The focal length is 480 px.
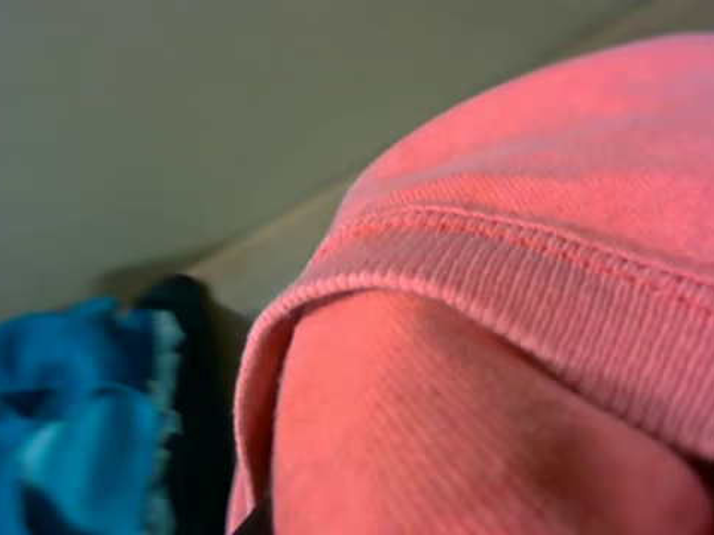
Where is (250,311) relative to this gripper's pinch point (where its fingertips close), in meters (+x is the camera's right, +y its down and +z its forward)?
(-0.091, 0.003, 0.314)

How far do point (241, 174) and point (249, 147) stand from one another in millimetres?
29

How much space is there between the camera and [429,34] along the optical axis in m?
0.315

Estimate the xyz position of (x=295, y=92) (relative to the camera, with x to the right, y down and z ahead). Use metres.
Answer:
(-0.042, -0.118, 0.327)

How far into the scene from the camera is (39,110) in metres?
0.290

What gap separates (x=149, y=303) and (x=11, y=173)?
143 mm

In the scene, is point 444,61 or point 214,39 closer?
point 214,39

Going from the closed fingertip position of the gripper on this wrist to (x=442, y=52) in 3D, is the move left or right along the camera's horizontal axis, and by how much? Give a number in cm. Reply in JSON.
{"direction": "right", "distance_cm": 5.8}

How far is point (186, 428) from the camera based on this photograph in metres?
0.351

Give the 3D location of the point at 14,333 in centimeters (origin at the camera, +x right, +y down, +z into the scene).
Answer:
(-25.4, 4.9, 36.0)

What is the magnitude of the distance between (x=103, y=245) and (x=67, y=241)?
2.6 centimetres

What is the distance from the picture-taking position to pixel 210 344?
403mm

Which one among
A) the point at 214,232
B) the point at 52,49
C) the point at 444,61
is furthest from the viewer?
the point at 214,232

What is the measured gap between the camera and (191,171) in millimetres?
363

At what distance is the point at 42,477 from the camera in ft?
0.941

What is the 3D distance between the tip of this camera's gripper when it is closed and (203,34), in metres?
0.263

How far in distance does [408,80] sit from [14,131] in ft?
0.839

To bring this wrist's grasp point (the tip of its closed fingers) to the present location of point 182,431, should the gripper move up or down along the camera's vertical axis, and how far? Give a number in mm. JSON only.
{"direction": "down", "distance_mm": 84}

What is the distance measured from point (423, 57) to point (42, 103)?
239 millimetres

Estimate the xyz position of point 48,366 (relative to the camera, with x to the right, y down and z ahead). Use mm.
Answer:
(-214, 68, 335)

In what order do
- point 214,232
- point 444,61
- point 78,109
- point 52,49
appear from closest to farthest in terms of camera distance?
1. point 52,49
2. point 78,109
3. point 444,61
4. point 214,232

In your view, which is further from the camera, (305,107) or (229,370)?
(229,370)

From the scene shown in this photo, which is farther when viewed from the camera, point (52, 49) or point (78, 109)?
point (78, 109)

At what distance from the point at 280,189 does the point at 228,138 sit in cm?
7.1

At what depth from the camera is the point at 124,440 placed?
28.8 cm

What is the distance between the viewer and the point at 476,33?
0.323m

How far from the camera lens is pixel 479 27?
1.048 ft
